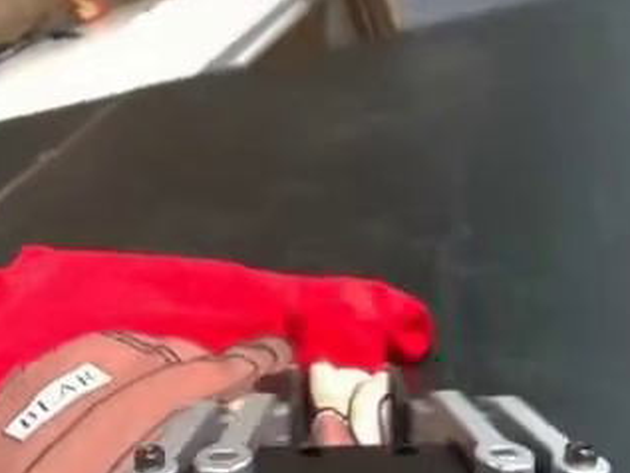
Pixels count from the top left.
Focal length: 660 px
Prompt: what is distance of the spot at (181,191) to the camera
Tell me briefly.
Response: Estimated at 18 inches.

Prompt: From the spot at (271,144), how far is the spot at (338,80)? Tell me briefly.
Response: Just about 3 inches.

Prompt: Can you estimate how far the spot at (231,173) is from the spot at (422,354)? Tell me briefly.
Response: Somewhere around 9 inches.

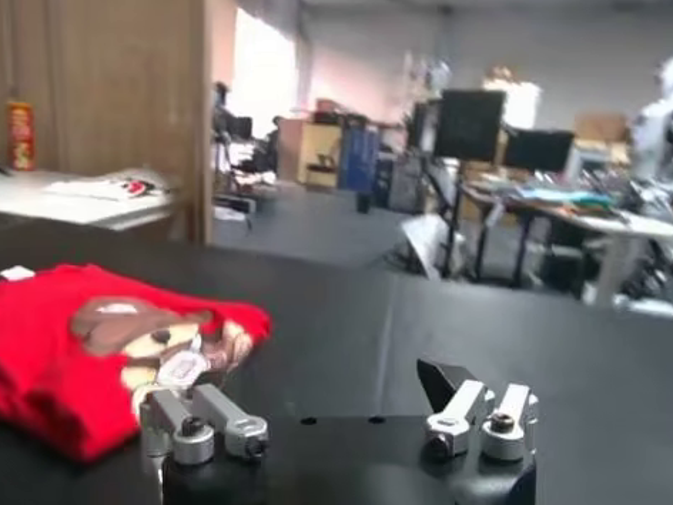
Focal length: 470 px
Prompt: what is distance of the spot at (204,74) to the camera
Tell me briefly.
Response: Estimated at 59 inches.

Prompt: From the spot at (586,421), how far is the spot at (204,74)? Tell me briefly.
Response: Just about 57 inches.

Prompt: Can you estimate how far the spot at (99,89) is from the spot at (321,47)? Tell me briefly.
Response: Somewhere around 195 inches.

